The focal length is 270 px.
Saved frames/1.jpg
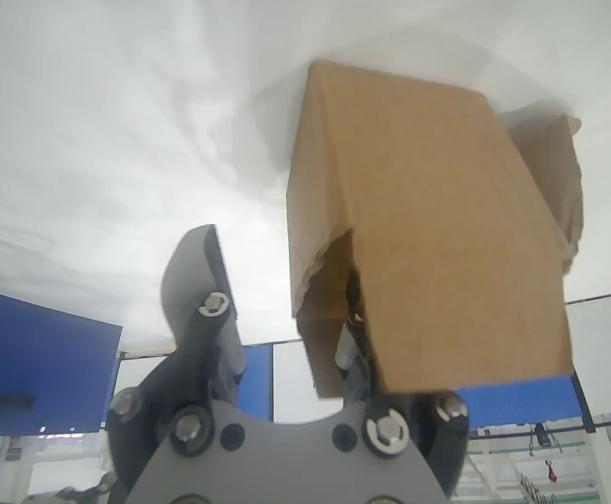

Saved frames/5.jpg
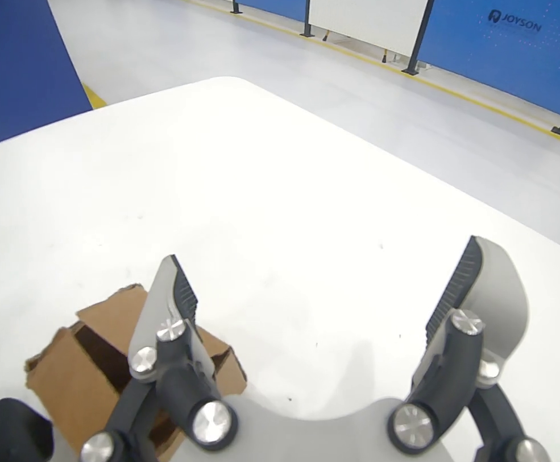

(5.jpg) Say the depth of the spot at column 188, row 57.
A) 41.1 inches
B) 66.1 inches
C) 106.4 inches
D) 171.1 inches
C
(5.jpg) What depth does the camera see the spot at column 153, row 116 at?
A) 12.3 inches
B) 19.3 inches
B
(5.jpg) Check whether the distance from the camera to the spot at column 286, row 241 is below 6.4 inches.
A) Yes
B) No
B
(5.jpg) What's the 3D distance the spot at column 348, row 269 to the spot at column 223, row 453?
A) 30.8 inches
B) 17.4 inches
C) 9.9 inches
C
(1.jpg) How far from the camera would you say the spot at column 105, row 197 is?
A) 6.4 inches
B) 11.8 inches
A
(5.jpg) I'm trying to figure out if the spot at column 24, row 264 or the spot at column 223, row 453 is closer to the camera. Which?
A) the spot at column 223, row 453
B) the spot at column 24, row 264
A
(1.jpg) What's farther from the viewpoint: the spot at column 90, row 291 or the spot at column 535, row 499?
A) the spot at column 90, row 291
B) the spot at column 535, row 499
B
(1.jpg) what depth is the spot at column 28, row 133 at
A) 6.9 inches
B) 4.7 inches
B
